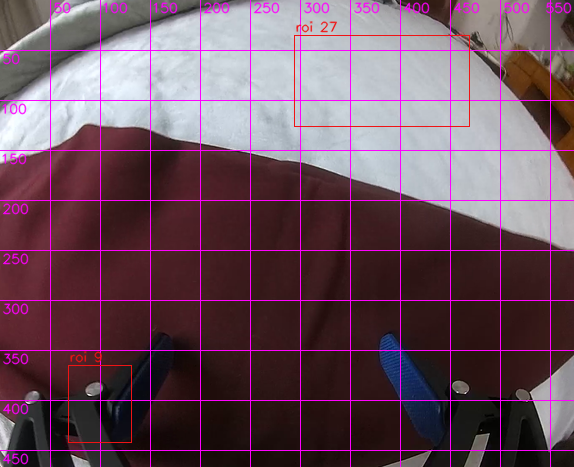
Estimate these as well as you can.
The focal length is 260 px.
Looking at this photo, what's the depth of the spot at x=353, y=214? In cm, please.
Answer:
15.9
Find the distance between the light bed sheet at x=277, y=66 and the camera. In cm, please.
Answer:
27.3
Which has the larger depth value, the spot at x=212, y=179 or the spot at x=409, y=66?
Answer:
spot at x=409, y=66
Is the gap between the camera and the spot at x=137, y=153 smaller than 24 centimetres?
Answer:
Yes
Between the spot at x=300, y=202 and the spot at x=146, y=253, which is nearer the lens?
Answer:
spot at x=146, y=253
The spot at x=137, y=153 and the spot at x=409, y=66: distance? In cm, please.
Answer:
47.9
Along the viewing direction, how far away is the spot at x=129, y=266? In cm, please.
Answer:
11.9
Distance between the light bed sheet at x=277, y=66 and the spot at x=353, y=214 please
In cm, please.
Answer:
23.1
